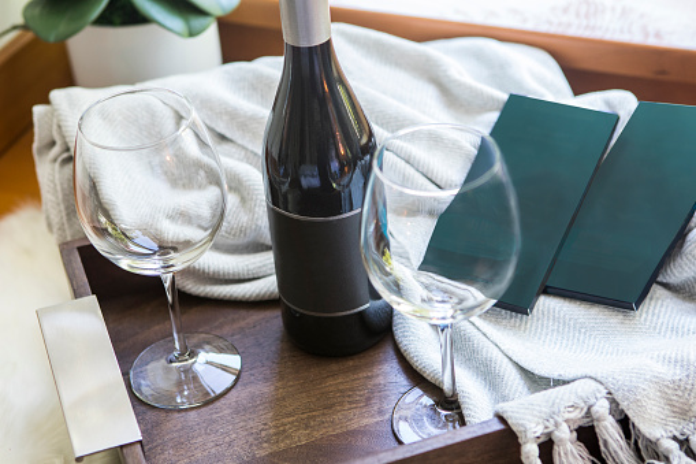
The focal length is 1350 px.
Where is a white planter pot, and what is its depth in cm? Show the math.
Location: (138, 54)
Edge pixels: (70, 58), (219, 48)
Span in pixels = √((219 - 70)² + (58 - 48)²) = 149 px
Real span ≈ 12.9 cm
Distance from the camera = focal length × real span / span in pixels = 1350 × 12.9 / 149 = 116.9 cm
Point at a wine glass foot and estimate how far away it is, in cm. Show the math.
Location: (186, 374)
Edge pixels: (130, 383), (241, 360)
Span in pixels = √((241 - 130)² + (383 - 360)²) = 113 px
Real span ≈ 7.3 cm
Distance from the camera = focal length × real span / span in pixels = 1350 × 7.3 / 113 = 87.2 cm
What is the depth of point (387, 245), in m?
0.757
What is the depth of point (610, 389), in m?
0.759
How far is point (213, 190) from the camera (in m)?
0.814
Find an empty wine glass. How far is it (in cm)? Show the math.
Location: (156, 223)
Edge pixels: (129, 92), (192, 404)
Span in pixels = √((192 - 129)² + (404 - 92)²) = 318 px
Real span ≈ 19.3 cm
Distance from the camera = focal length × real span / span in pixels = 1350 × 19.3 / 318 = 81.9 cm
